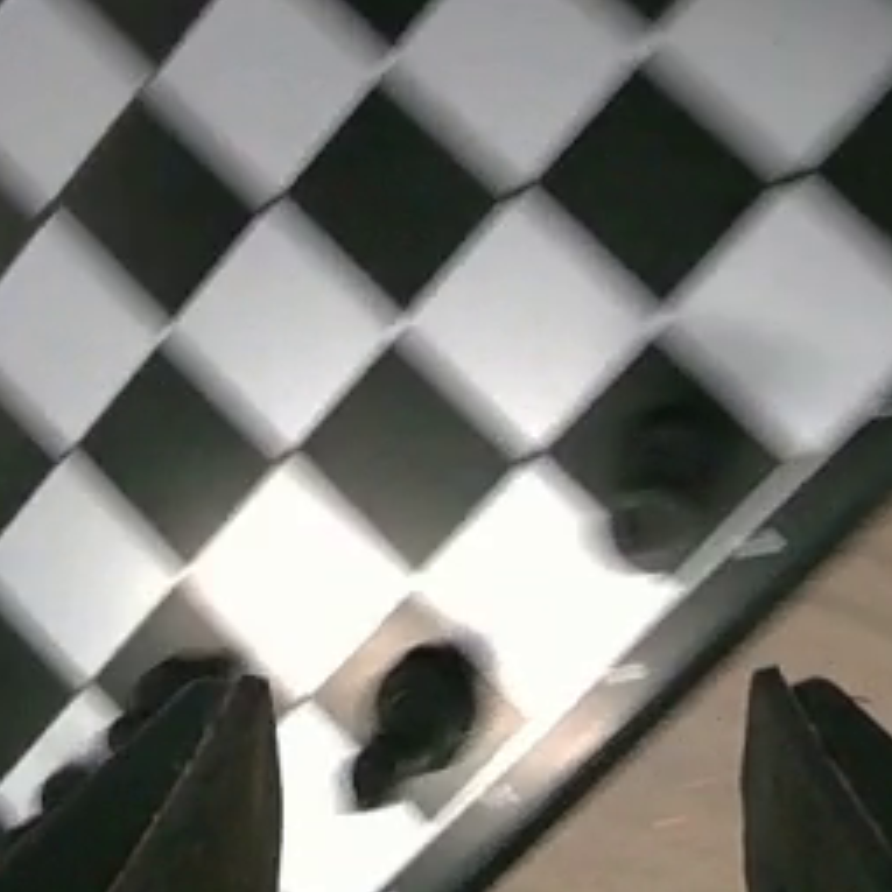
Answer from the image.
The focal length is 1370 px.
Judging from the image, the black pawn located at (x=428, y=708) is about 28 millimetres long.
